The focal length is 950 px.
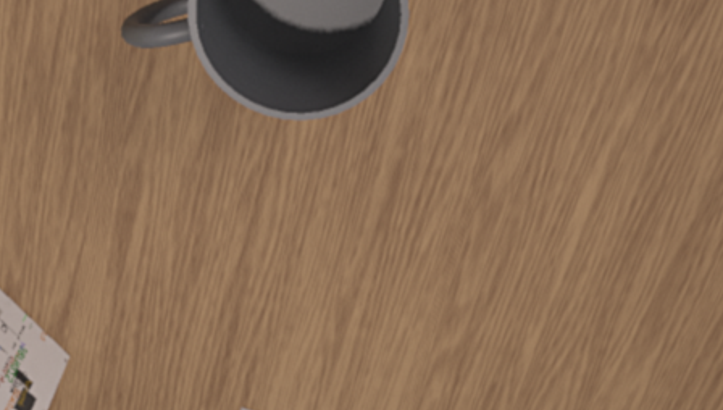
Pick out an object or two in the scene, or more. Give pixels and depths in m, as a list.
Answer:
- mug [291,2]: 0.453 m

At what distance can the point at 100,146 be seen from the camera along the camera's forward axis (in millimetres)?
487

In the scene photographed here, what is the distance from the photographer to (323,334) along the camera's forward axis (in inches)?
21.40

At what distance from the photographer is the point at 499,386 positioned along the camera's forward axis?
0.563 meters

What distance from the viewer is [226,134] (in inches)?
19.16

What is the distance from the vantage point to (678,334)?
55.1cm

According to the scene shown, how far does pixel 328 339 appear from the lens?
545 mm
